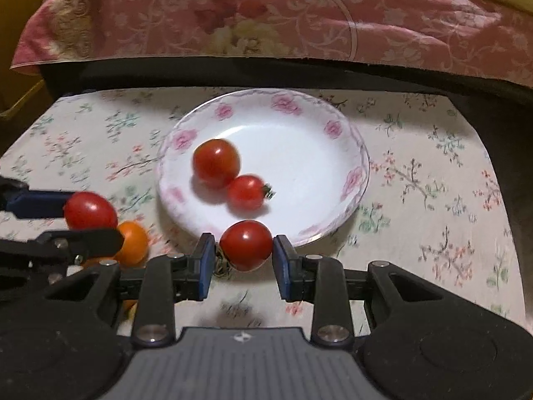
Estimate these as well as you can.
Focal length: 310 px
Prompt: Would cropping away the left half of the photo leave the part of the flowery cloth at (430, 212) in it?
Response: Yes

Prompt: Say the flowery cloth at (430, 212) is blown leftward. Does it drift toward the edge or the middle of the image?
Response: The middle

